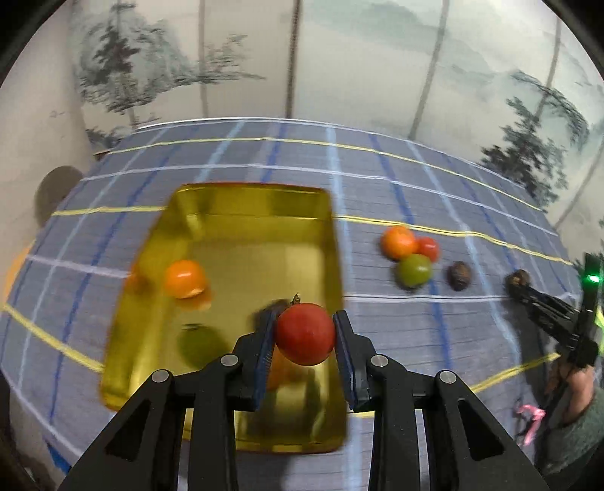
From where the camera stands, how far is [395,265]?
0.247 metres

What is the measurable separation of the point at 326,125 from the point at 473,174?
40.4cm

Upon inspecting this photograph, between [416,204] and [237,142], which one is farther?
[237,142]

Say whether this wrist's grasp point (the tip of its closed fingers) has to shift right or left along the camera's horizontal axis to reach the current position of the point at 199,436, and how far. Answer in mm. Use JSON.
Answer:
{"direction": "left", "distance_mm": 26}

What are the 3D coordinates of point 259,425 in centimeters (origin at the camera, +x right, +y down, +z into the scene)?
(-3.3, 13.0, 14.0)

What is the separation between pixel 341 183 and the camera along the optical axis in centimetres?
33.4

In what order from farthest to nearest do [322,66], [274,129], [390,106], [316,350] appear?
[390,106] > [322,66] > [274,129] > [316,350]

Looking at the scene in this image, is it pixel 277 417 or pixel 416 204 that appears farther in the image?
pixel 416 204

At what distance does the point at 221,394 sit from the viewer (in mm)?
57

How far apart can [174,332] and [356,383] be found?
0.573 ft

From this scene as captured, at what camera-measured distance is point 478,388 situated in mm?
157

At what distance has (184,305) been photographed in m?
0.195

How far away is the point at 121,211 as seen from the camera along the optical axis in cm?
26.5

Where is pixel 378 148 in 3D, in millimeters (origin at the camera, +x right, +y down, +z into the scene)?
(162, -228, 439)

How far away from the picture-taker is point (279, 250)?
0.803ft

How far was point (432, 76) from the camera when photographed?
0.552 meters

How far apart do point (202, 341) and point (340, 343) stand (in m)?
0.108

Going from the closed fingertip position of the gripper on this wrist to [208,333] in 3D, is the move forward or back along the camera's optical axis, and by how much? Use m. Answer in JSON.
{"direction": "forward", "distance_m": 0.022}

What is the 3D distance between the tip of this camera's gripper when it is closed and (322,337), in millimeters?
33

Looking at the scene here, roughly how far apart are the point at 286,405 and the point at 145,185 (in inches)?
14.56

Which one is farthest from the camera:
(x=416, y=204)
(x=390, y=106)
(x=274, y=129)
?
(x=390, y=106)

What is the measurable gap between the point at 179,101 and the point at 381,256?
1214 millimetres

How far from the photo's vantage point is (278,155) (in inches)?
14.70

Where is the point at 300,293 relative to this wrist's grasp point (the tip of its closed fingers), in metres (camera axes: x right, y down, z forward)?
(-0.002, 0.001, 0.086)

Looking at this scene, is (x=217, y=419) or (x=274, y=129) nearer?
(x=217, y=419)

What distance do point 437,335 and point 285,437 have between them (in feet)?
0.560

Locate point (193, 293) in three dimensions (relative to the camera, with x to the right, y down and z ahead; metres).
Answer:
(-0.097, 0.034, 0.189)
